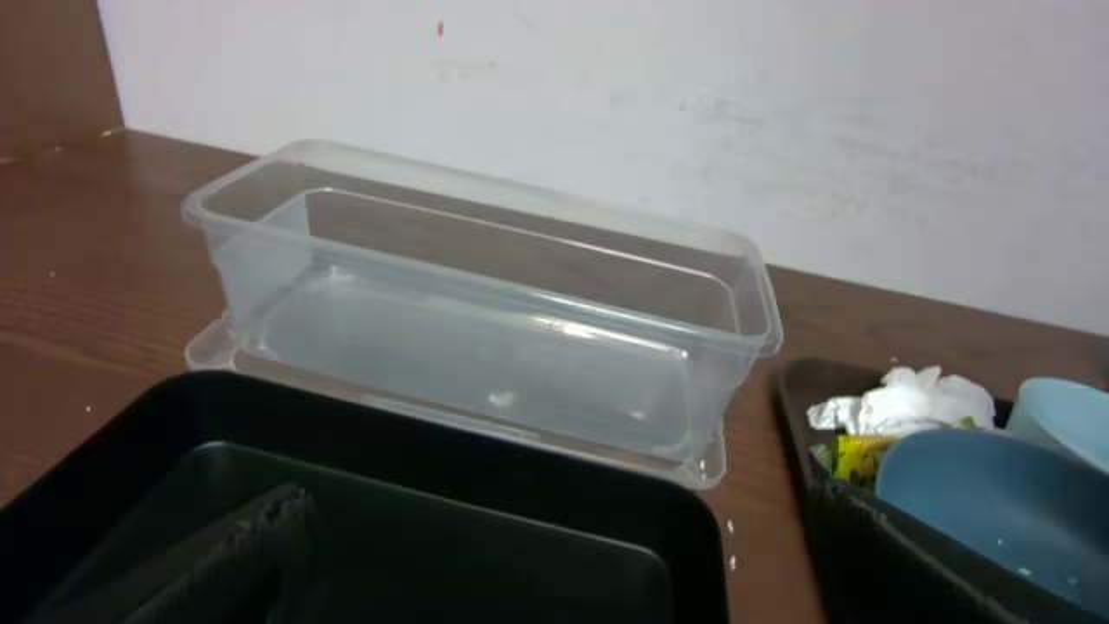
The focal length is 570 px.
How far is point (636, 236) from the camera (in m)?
0.376
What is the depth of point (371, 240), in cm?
41.6
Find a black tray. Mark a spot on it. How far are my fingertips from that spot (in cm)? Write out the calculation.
Where the fingertips would meet: pixel (552, 512), depth ≈ 9.5 cm
Black tray: pixel (475, 529), depth ≈ 27.5 cm
Forward = object depth − fingertip depth = 27.5 − 9.5 = 18.0 cm
Right of the fingertips ≈ -4.0 cm
Down from the fingertips ≈ 7.2 cm
Total distance = √(forward² + right² + down²) = √(18.0² + (-4.0)² + 7.2²) = 19.8 cm
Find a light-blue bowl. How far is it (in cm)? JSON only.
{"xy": [988, 486], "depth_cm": 32.3}
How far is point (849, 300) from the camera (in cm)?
57.6
